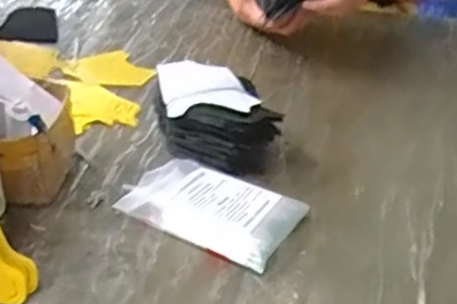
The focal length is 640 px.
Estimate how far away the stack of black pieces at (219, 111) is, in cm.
77.5
